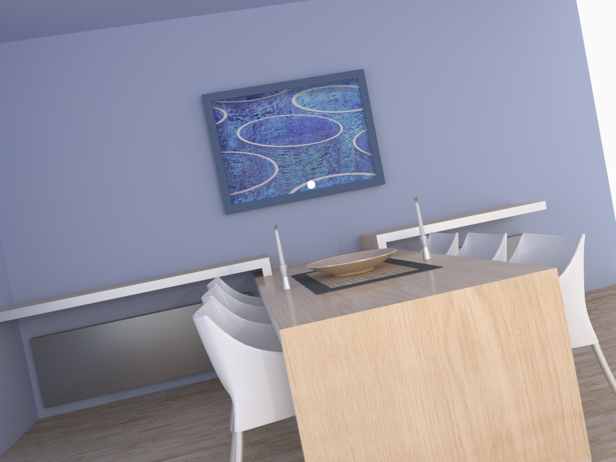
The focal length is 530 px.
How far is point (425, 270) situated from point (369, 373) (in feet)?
2.51

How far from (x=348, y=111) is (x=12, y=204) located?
8.35 feet

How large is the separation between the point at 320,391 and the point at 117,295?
2.15 meters

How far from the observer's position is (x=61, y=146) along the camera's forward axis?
387 centimetres

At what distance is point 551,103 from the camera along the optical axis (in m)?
4.41

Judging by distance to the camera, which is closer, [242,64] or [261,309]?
[261,309]

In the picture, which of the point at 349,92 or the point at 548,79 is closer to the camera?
the point at 349,92

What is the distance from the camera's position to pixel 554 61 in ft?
14.5

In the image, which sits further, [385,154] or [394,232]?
[385,154]

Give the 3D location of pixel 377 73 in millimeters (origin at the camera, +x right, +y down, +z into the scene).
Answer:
(547, -1239, 4201)

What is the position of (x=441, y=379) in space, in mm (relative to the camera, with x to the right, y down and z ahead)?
(456, 510, 1826)

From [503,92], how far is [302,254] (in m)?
2.10

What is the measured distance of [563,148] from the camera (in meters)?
4.42

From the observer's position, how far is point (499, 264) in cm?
220

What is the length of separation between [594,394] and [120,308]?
10.1 ft

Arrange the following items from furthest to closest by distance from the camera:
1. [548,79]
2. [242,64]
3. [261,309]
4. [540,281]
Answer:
1. [548,79]
2. [242,64]
3. [261,309]
4. [540,281]

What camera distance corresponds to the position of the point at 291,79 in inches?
162

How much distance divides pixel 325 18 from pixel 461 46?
1.12 metres

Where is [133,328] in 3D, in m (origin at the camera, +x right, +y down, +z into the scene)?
(-1.27, 0.70, 3.86)

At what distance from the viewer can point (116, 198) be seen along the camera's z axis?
3924 millimetres

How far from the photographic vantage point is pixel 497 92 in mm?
4339

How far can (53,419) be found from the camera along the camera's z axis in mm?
3759

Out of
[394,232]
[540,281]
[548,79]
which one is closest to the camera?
[540,281]
